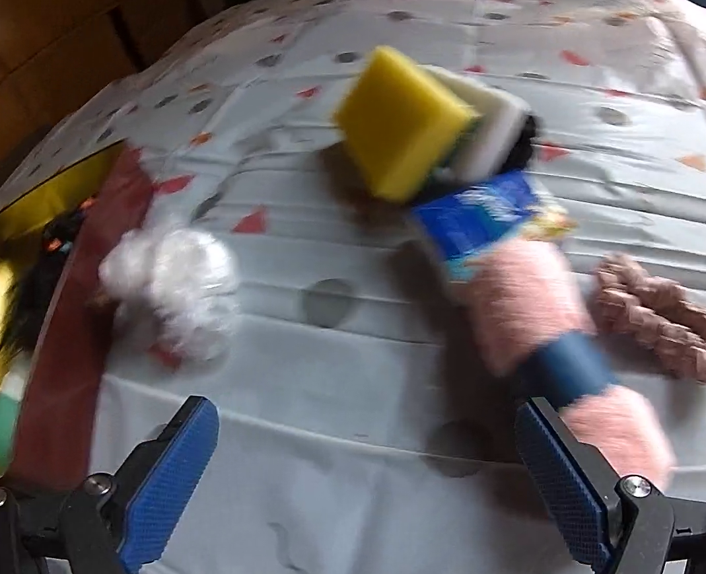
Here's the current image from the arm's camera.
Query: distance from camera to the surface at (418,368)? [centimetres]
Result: It's about 17.9 centimetres away.
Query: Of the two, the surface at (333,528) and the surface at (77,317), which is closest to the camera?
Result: That would be the surface at (333,528).
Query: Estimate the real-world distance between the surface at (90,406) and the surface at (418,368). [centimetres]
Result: roughly 18.1 centimetres
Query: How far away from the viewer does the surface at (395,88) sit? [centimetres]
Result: Estimated at 22.1 centimetres.
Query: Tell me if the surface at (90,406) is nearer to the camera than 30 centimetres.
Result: yes
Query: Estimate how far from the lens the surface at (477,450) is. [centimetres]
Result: About 15.2 centimetres.
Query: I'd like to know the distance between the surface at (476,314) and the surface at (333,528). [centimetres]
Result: Approximately 10.7 centimetres.
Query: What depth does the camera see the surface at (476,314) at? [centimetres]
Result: It's 16.6 centimetres away.
